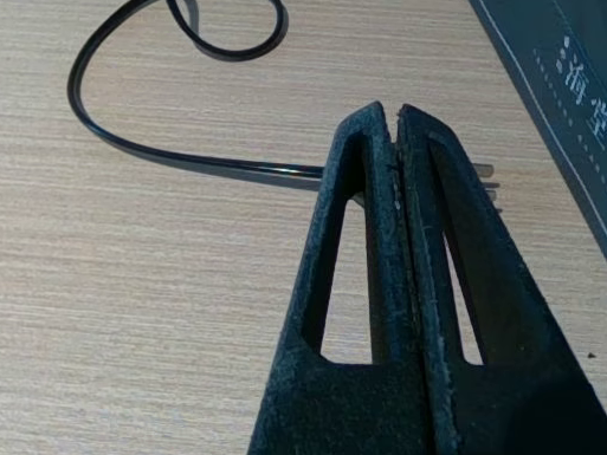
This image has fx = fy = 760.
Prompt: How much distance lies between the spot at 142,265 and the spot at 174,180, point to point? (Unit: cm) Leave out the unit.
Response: 4.1

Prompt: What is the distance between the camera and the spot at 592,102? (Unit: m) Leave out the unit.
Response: 0.263

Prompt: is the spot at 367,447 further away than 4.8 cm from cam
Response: Yep.

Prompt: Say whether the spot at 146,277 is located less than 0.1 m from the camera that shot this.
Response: Nope.

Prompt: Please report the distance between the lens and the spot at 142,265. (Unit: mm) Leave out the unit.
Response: 278

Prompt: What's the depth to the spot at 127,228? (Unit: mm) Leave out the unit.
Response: 289

